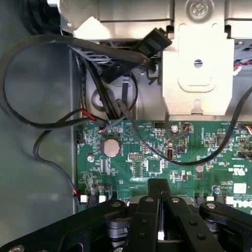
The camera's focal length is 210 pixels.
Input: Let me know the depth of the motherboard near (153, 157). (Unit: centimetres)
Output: Maybe 23.3 cm.
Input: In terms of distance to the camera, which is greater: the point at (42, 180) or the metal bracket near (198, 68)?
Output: The point at (42, 180).
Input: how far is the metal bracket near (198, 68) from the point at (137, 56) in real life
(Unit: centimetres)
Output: Roughly 4.3 cm in a straight line.
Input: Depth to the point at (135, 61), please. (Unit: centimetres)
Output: I'd estimate 14.9 cm.
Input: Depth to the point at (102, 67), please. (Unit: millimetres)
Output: Estimated at 238 mm.
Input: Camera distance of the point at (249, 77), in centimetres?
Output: Looks like 22.5 cm.
